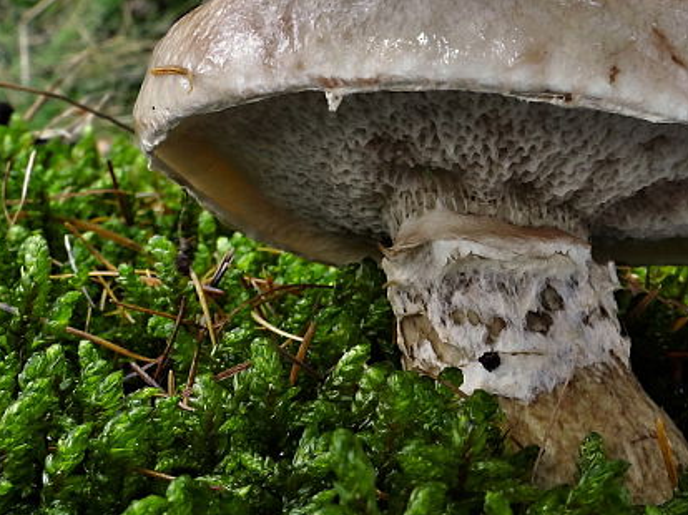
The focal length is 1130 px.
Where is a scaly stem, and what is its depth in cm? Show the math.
Position in the image: (532, 339)
Edges: (406, 223), (675, 475)
Size in pixels = √((675 − 406)² + (475 − 223)²) = 369 px
Actual size ≈ 4.7 cm
Distance from the camera = focal length × actual size / size in pixels = 1130 × 4.7 / 369 = 14.4 cm
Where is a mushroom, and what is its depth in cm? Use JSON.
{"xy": [509, 156], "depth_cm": 14.1}
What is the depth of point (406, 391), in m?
0.132
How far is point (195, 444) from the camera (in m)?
0.137
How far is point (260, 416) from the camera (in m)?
0.141
